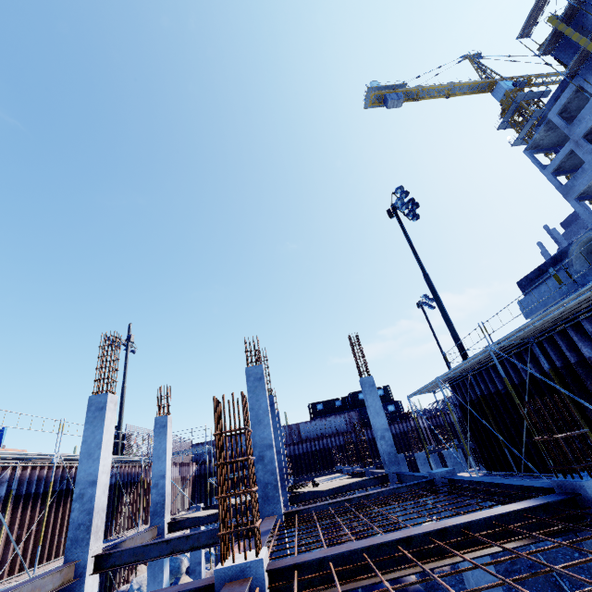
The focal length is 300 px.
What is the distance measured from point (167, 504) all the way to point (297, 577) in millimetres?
11385

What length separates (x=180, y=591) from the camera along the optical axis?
3621 mm

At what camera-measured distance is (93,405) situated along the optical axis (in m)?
9.34

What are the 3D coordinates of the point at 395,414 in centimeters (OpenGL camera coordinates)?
(1319, -1576, -3925)

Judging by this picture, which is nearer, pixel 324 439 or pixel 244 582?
pixel 244 582

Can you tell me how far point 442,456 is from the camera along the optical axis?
38188 mm

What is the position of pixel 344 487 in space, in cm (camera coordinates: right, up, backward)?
(208, -818, -1268)

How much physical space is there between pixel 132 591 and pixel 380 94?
63.0m

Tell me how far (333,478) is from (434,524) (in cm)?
1348

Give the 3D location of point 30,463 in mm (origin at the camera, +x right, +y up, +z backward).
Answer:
(-11639, -7373, -13000)

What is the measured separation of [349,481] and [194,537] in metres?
7.05

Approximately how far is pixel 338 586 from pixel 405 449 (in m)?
37.7

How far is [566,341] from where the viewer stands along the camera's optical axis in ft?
28.4

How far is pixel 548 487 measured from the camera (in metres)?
4.82

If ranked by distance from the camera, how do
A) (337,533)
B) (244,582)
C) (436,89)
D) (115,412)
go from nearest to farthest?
(244,582) < (115,412) < (337,533) < (436,89)

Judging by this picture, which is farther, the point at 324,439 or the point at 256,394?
the point at 324,439

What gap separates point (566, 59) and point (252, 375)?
42315mm

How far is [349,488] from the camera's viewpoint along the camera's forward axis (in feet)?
41.5

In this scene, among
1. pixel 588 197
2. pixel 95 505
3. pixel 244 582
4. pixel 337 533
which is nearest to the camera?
pixel 244 582

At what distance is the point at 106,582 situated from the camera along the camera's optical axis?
16.6 metres

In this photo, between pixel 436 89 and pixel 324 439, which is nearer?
pixel 324 439

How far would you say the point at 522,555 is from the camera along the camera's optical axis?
293cm

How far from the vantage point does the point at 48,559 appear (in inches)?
520
